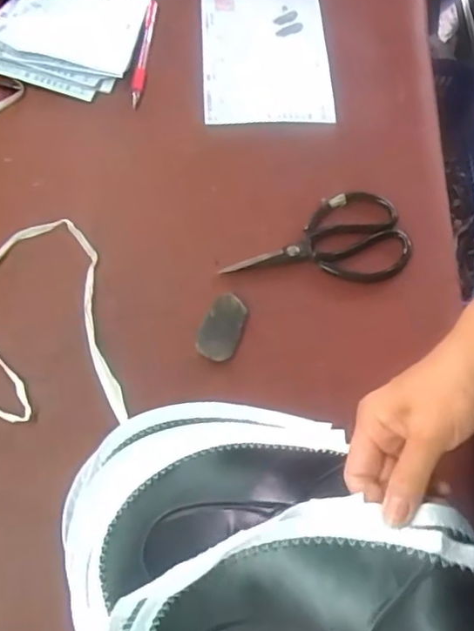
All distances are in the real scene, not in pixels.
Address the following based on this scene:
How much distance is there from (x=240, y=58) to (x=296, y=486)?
505 mm

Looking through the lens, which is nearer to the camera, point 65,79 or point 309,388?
point 309,388

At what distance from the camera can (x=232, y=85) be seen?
0.68 meters

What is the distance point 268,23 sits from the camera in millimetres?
721

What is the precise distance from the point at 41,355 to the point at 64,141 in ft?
0.77

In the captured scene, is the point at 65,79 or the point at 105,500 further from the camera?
the point at 65,79

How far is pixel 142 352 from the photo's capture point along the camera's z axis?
1.842 feet

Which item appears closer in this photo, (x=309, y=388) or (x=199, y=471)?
(x=199, y=471)

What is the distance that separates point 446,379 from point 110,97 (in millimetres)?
504

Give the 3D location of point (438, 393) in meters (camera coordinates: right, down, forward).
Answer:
(0.128, 0.049, 0.372)

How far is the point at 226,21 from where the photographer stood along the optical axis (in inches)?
28.35

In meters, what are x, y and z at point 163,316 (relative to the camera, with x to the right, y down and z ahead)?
(-0.070, 0.000, 0.578)

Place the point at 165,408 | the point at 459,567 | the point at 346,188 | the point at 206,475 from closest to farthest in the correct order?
the point at 459,567, the point at 206,475, the point at 165,408, the point at 346,188

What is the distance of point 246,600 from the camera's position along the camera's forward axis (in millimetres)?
382

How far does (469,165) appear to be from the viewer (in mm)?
1340

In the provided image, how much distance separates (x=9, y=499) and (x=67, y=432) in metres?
0.07

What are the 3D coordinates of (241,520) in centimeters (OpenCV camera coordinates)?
(0.5, 15.3, 46.3)

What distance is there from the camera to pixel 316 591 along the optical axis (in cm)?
36.6

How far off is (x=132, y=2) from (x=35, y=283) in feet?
1.34

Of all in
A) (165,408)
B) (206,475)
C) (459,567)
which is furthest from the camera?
(165,408)

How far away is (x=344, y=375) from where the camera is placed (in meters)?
0.55

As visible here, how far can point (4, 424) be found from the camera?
532mm

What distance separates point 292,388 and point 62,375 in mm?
210
